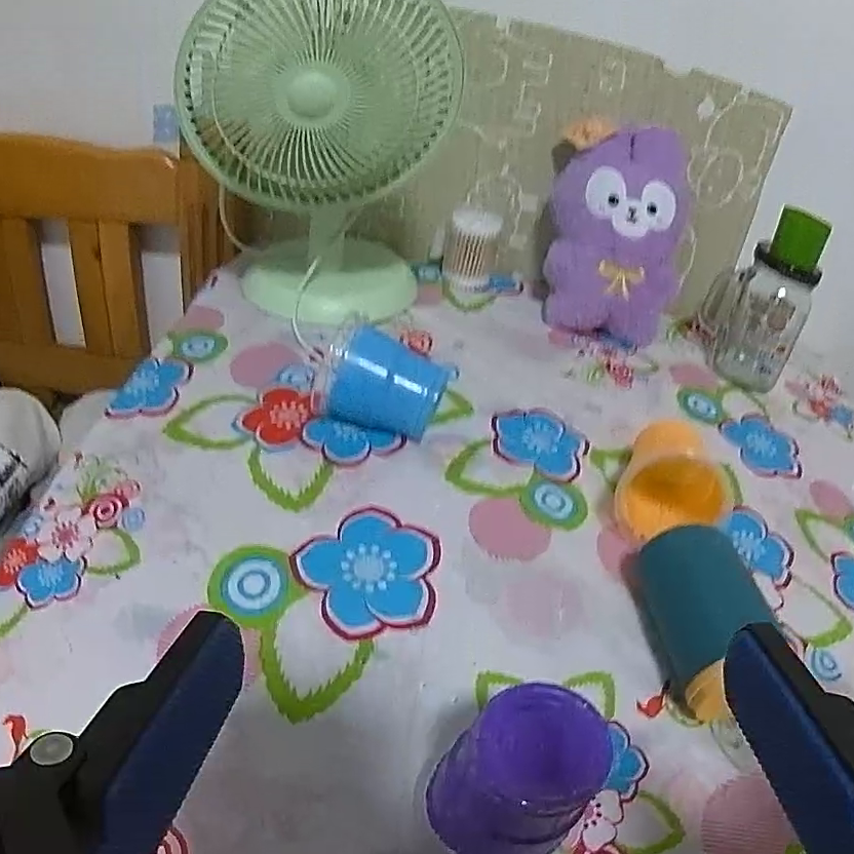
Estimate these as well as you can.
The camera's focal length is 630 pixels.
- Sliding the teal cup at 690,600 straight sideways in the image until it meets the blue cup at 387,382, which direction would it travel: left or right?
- Left
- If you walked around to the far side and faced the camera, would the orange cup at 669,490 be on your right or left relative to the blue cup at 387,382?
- Left
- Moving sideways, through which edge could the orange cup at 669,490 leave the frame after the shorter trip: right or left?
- Right
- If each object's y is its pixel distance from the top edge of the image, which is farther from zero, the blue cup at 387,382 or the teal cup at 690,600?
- The teal cup
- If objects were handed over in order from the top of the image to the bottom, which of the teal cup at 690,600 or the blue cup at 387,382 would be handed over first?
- The blue cup
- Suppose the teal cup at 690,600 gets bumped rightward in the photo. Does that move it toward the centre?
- No
